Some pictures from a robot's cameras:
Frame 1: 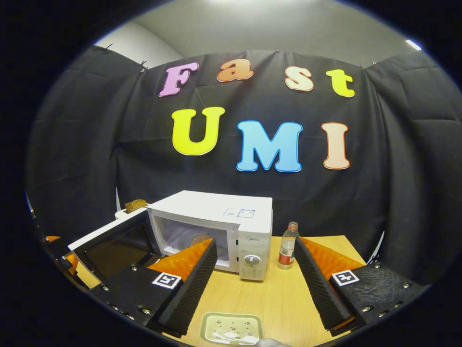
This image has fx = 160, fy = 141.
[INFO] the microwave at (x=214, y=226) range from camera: 15 inches
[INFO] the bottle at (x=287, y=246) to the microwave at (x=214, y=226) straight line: 9 inches
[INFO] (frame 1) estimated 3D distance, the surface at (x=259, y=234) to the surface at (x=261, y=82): 34 inches
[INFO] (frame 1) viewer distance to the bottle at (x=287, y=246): 16 inches
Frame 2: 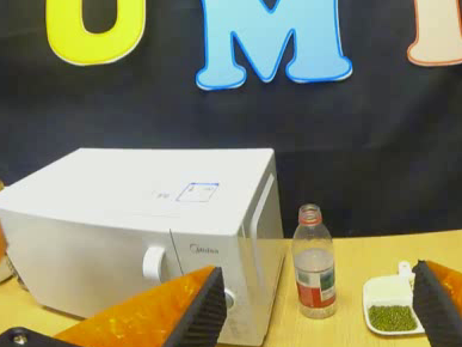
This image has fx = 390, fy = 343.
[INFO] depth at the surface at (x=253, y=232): 18 inches
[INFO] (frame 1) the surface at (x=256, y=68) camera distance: 29 inches
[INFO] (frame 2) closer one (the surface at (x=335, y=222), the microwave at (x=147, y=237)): The microwave at (x=147, y=237)
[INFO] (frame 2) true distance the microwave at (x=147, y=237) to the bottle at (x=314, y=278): 9 inches
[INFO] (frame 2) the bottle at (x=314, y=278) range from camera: 20 inches
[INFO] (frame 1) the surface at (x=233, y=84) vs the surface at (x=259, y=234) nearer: The surface at (x=259, y=234)
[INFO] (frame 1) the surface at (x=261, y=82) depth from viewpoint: 29 inches
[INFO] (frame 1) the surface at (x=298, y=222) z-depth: 28 inches
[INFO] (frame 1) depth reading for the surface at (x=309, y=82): 27 inches
